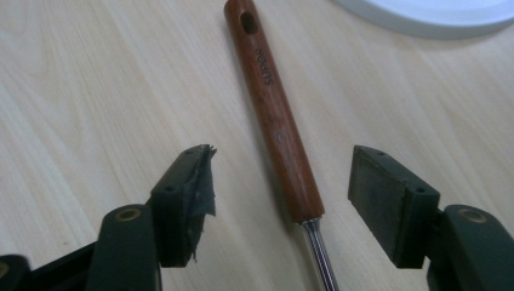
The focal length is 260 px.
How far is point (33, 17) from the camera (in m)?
0.149
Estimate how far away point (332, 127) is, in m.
0.148
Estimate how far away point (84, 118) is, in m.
0.140
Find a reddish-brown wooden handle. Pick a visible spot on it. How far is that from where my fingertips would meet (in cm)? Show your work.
Where the fingertips would meet: at (277, 160), depth ≈ 11.2 cm
Reddish-brown wooden handle: at (273, 115), depth ≈ 12.8 cm
Ahead = object depth − fingertip depth = 12.8 − 11.2 = 1.6 cm
Right of the fingertips ≈ -0.1 cm
Down from the fingertips ≈ -2.1 cm
Distance = √(ahead² + right² + down²) = √(1.6² + (-0.1)² + (-2.1)²) = 2.6 cm
